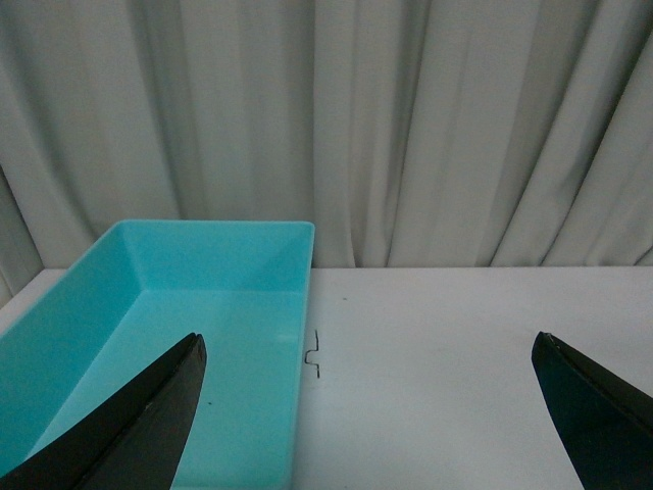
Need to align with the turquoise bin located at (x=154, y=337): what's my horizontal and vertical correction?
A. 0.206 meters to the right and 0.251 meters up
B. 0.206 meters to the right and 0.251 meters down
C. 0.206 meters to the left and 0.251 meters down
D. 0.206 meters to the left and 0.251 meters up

C

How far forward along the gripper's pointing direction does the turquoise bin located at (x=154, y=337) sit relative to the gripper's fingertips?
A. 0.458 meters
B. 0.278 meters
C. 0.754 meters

B

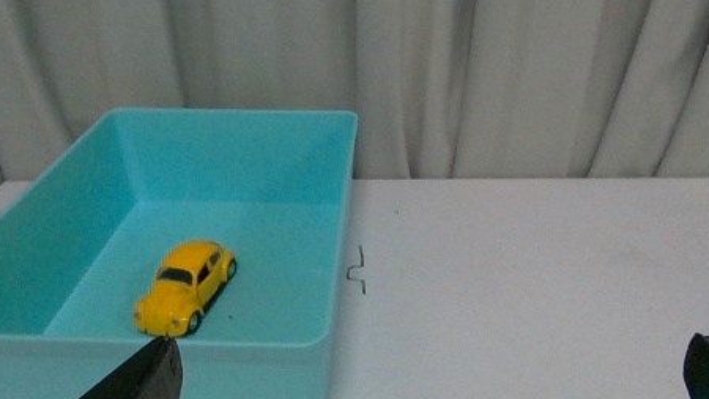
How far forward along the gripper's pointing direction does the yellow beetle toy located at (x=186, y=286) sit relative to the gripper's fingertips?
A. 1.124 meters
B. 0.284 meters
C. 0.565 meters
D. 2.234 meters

B

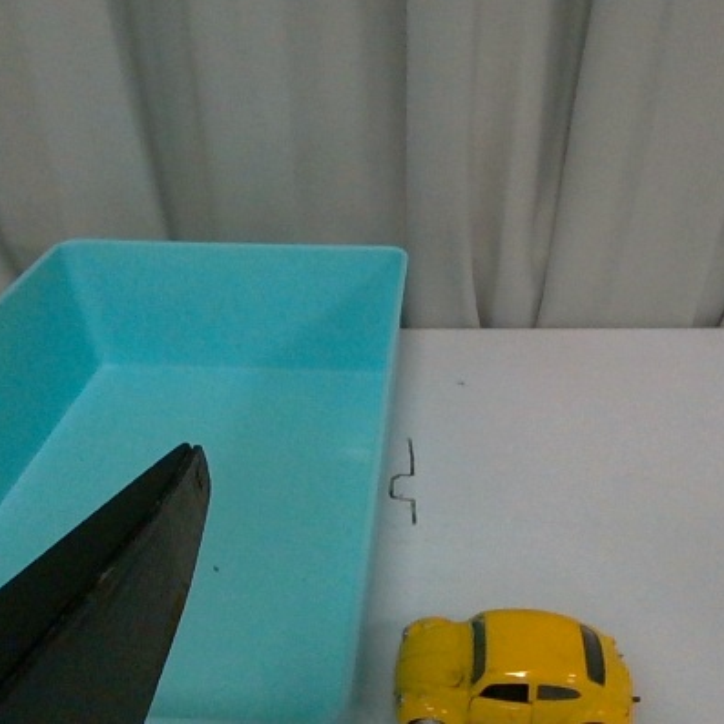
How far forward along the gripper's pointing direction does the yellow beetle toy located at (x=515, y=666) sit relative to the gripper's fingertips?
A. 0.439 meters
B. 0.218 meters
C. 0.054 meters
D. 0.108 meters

D

